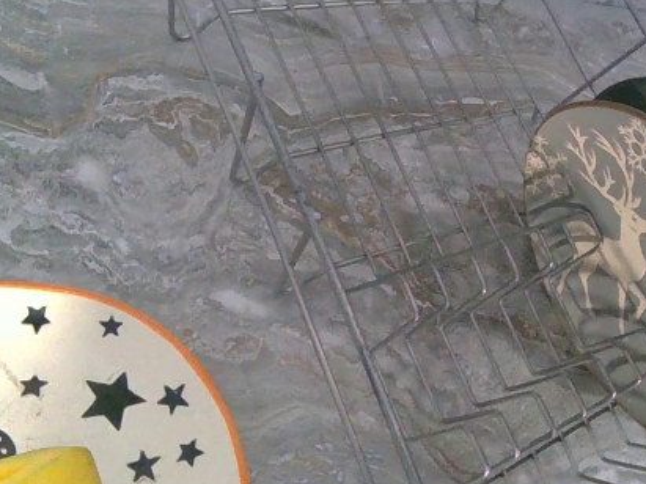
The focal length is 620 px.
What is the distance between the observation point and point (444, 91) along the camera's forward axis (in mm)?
491

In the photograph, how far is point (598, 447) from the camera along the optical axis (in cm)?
40.8

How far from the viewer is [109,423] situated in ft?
1.004

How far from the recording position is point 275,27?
1.500ft

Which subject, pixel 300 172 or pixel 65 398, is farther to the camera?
pixel 300 172

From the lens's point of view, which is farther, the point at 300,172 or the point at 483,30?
the point at 483,30

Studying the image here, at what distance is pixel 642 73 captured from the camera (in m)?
0.605

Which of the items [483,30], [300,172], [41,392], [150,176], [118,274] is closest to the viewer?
[41,392]

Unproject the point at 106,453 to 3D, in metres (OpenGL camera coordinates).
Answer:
(-0.101, -0.100, -0.301)

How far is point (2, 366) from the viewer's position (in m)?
0.300

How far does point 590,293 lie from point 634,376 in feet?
0.201

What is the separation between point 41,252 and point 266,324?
0.124 m

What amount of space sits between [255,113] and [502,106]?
217 mm

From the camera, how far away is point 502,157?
1.586 ft

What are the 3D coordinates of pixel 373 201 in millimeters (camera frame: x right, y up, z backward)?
(35, 27, -424)

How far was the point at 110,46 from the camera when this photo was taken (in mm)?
403

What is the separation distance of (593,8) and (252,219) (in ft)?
1.548

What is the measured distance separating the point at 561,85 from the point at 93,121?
0.399 meters

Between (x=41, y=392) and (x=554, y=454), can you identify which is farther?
(x=554, y=454)

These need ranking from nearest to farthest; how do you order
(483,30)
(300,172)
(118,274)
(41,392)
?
1. (41,392)
2. (118,274)
3. (300,172)
4. (483,30)

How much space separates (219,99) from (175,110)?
2.9 centimetres

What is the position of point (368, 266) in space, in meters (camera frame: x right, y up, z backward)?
(0.030, -0.016, -0.404)

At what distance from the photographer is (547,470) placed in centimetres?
38.7
